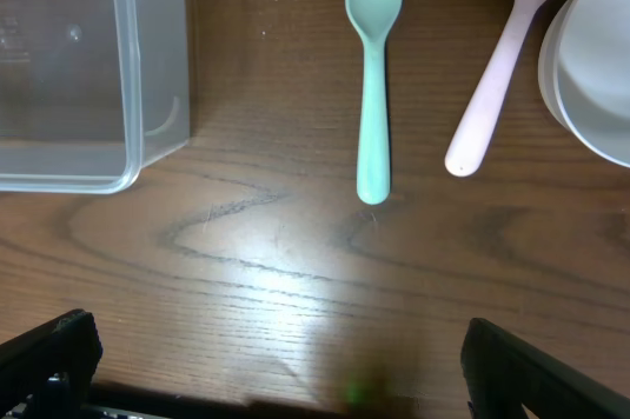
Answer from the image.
Would the hand remain short of the pink spoon following a 30cm forward move along its axis? Yes or no? -> No
For alignment with the pink spoon, is a left correction of the hand required? Yes or no? -> No
Work out whether, in its camera frame, the gripper shifts up or down to point straight at the pink spoon. -> Up
